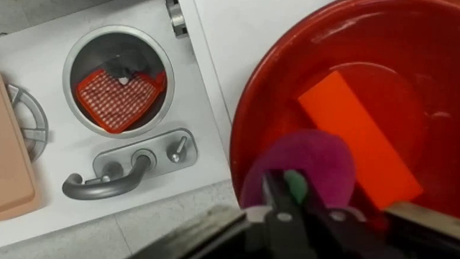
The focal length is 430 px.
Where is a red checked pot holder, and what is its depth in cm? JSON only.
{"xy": [118, 98], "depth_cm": 64.7}
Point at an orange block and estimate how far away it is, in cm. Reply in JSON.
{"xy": [358, 139], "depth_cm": 24.6}
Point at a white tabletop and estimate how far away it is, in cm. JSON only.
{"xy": [249, 0], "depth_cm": 25.1}
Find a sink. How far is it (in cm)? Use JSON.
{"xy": [89, 56], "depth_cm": 63.9}
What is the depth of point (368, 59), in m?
0.244
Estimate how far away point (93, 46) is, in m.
0.632
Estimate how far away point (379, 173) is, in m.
0.250
